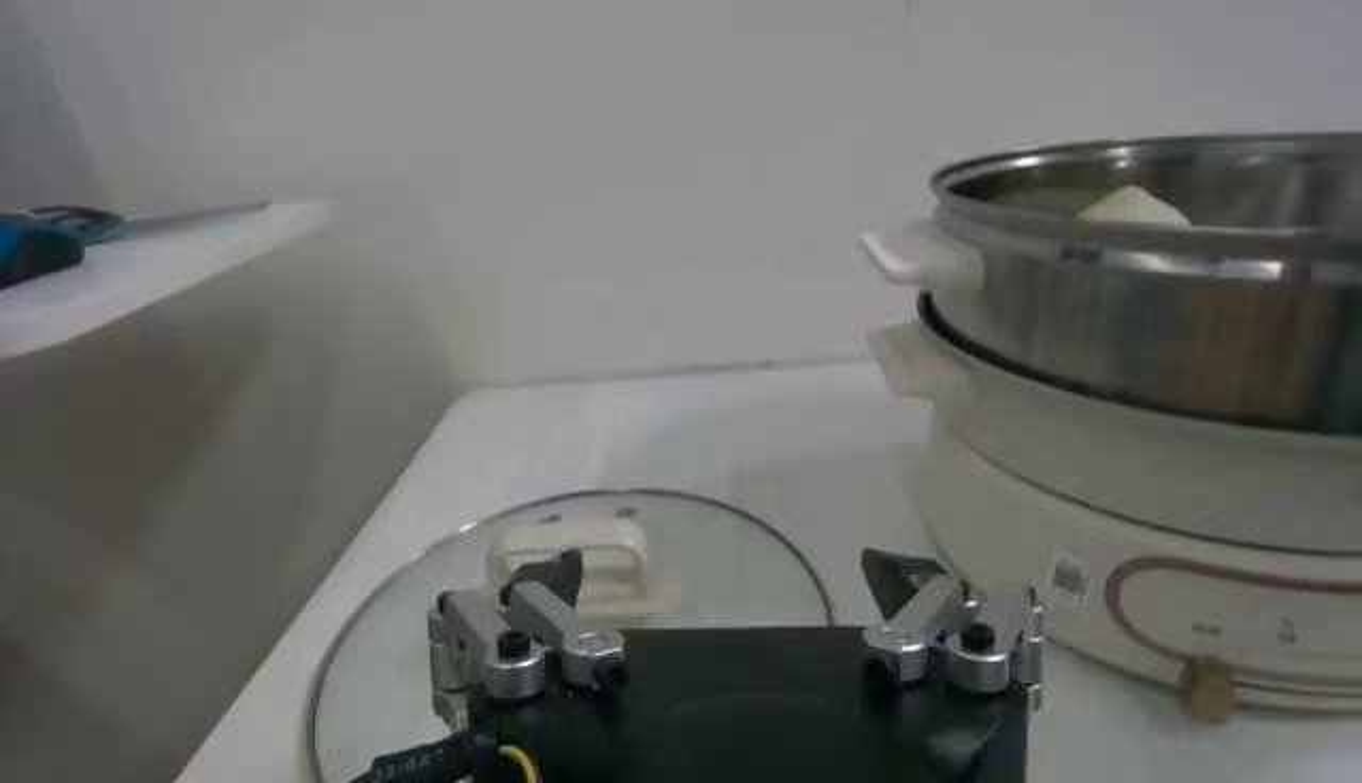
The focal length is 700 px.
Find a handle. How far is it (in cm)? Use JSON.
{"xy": [920, 256], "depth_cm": 34.0}
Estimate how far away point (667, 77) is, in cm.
60.6
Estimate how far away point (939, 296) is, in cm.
37.1
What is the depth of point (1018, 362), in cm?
31.6
